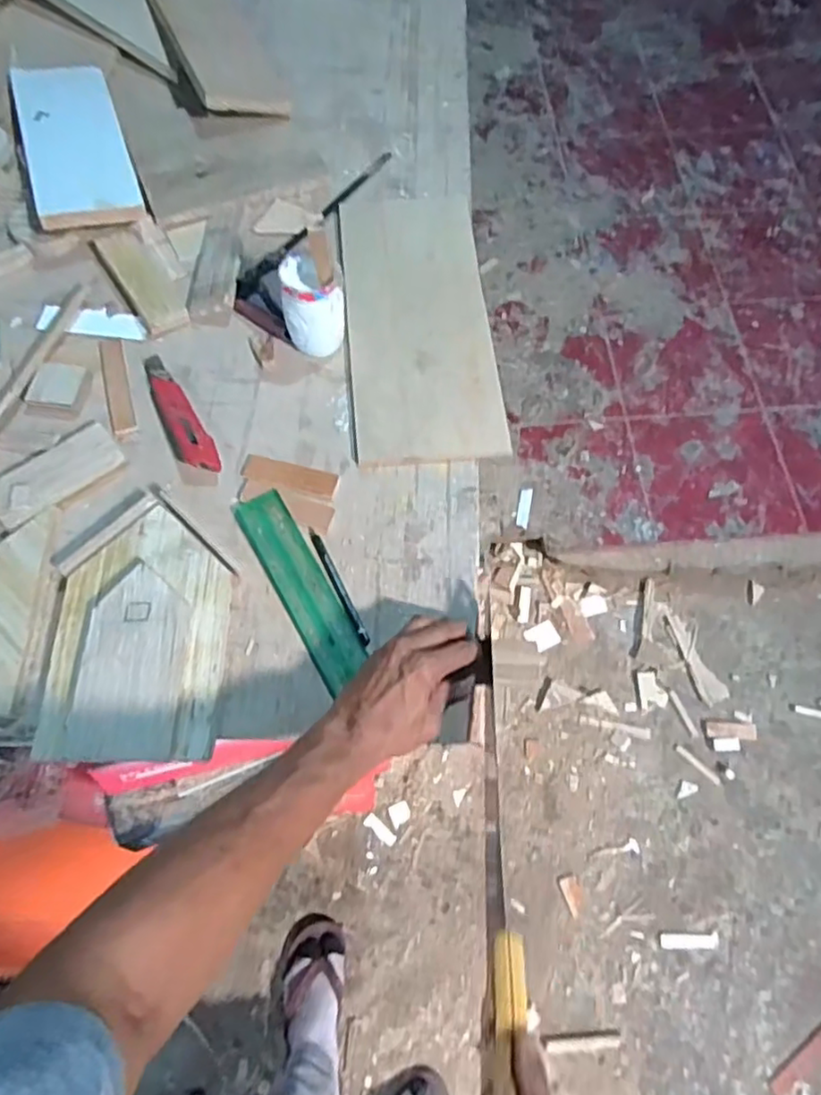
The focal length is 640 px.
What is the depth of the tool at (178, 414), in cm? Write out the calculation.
Edges: (152, 355), (211, 473)
Actual size parallel to the image plane ≈ 13.4 cm
Size in pixels = √((211 - 152)² + (473 - 355)²) = 132 px
Distance from the camera = focal length · actual size / size in pixels = 640 · 13.4 / 132 = 65.0 cm
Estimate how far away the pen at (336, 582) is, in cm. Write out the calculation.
Edges: (311, 530), (368, 646)
Actual size parallel to the image plane ≈ 12.0 cm
Size in pixels = √((368 - 311)² + (646 - 530)²) = 129 px
Distance from the camera = focal length · actual size / size in pixels = 640 · 12.0 / 129 = 59.5 cm
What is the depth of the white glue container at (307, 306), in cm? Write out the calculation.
Edges: (305, 255), (317, 359)
Actual size parallel to the image plane ≈ 10.8 cm
Size in pixels = √((317 - 305)² + (359 - 255)²) = 105 px
Distance from the camera = focal length · actual size / size in pixels = 640 · 10.8 / 105 = 65.8 cm
